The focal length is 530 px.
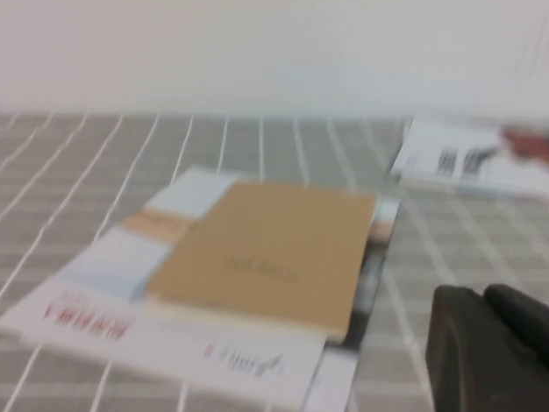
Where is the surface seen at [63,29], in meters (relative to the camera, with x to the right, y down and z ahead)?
(-0.268, -0.225, 0.682)

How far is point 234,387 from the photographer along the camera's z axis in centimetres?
31.2

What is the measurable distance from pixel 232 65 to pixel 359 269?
413 mm

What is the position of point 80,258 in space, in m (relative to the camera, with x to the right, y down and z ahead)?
(-0.156, 0.042, 0.428)

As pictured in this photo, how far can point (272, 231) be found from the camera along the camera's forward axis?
44.7 centimetres

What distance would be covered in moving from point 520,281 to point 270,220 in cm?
20.5

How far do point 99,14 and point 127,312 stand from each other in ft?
1.492

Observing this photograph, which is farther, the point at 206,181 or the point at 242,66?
the point at 242,66

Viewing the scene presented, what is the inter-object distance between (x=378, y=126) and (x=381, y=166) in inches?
5.44

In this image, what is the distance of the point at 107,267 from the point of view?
414mm

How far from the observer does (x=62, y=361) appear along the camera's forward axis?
1.092 ft

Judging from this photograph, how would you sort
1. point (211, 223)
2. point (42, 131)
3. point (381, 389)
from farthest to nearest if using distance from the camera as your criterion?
point (42, 131)
point (211, 223)
point (381, 389)

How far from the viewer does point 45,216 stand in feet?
1.614

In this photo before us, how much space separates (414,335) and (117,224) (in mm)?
273

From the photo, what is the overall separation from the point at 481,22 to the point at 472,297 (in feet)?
2.250

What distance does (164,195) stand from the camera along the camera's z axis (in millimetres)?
526

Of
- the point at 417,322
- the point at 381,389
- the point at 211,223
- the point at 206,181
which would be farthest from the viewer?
the point at 206,181

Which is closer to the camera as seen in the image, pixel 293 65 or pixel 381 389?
pixel 381 389

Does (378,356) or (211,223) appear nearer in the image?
(378,356)

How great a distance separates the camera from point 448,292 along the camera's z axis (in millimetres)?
107

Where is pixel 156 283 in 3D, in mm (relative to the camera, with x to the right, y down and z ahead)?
(-84, 56, 380)

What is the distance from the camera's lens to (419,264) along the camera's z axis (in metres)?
0.434

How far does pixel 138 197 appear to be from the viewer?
1.740 feet
